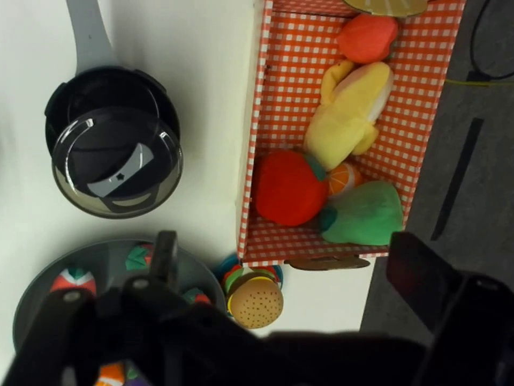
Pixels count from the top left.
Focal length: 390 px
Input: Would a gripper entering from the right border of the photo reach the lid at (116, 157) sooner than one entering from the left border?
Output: No
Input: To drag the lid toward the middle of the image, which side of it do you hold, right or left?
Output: Right
